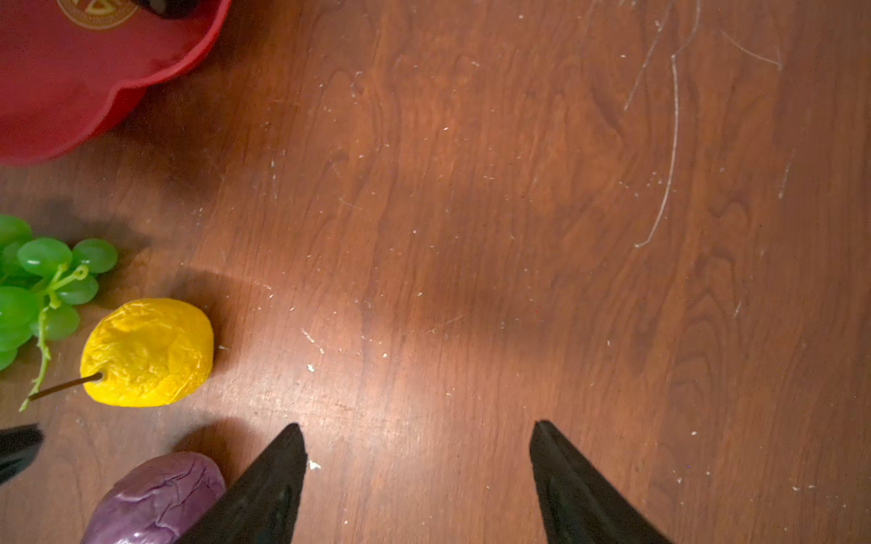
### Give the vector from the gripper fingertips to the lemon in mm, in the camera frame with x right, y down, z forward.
(-127, -14, 52)

